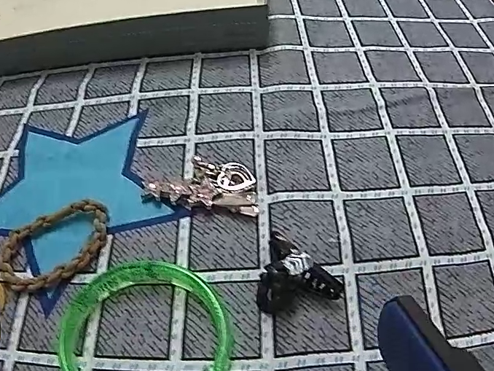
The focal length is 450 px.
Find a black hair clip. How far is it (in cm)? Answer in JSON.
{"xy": [290, 272], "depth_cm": 18.2}
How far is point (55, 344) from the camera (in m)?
0.189
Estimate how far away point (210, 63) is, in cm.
30.3
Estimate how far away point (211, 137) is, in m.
0.258
